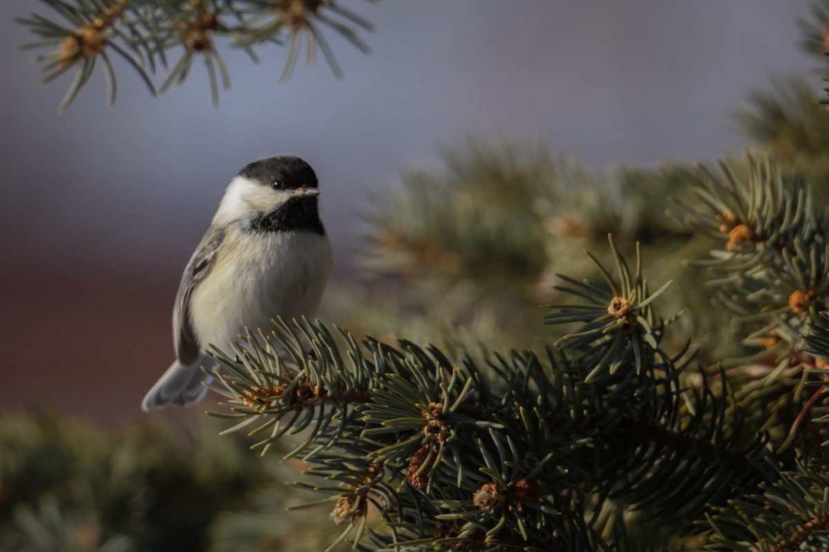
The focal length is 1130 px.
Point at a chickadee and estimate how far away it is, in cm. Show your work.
Position in the image: (246, 270)
Endpoints: (152, 409), (311, 168)
Span in the image = √((311 - 152)² + (409 - 168)²) = 289 px
True span ≈ 12.0 cm
Distance = focal length · true span / span in the image = 1130 · 12.0 / 289 = 46.9 cm
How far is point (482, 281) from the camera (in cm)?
47.4
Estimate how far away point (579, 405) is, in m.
0.33
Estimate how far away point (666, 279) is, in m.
0.43
